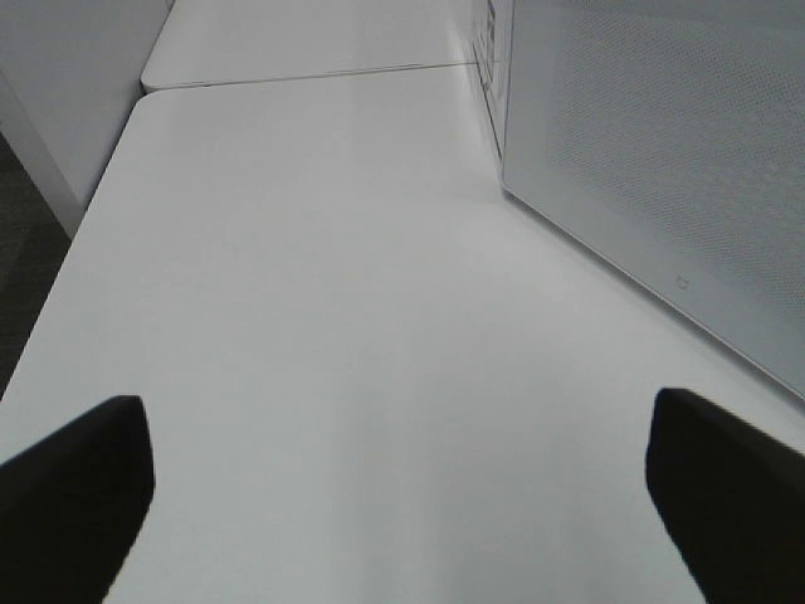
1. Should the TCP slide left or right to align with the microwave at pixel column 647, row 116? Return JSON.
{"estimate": "right"}
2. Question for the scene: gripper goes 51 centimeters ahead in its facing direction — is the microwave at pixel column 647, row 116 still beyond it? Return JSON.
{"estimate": false}
